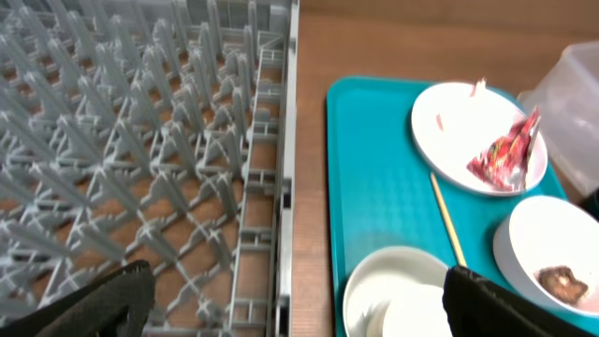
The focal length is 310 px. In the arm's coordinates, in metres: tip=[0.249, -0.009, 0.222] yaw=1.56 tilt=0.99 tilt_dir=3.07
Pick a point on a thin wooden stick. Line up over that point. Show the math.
Thin wooden stick: pixel (450, 228)
Where the gripper would land: (279, 315)
Gap right in the image ≈ 0.200 m
Gap up in the image ≈ 0.103 m
Image right, in the arm's axes = (cos(yaw), sin(yaw)) = (cos(1.56), sin(1.56)) = (0.011, 1.000)
Image up, in the arm's axes = (-sin(yaw), cos(yaw)) = (-1.000, 0.011)
Move = gap right * image right + gap up * image up = 0.200 * (0.011, 1.000) + 0.103 * (-1.000, 0.011) = (-0.101, 0.201) m
Target = tip + move = (0.249, -0.009) + (-0.101, 0.201) = (0.148, 0.192) m
Length of the move = sqrt((-0.101)^2 + 0.201^2) = 0.225 m
Lined up to begin with (within 0.02 m)? 0.225 >= 0.02, so no
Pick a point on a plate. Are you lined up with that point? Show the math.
Plate: pixel (450, 145)
Where the gripper would land: (279, 315)
Gap right in the image ≈ 0.230 m
Gap up in the image ≈ 0.223 m
Image right, in the arm's axes = (cos(yaw), sin(yaw)) = (cos(1.56), sin(1.56)) = (0.011, 1.000)
Image up, in the arm's axes = (-sin(yaw), cos(yaw)) = (-1.000, 0.011)
Move = gap right * image right + gap up * image up = 0.230 * (0.011, 1.000) + 0.223 * (-1.000, 0.011) = (-0.220, 0.232) m
Target = tip + move = (0.249, -0.009) + (-0.220, 0.232) = (0.029, 0.223) m
Length of the move = sqrt((-0.220)^2 + 0.232^2) = 0.320 m
Lined up (within 0.02 m)? 0.320 >= 0.02, so no
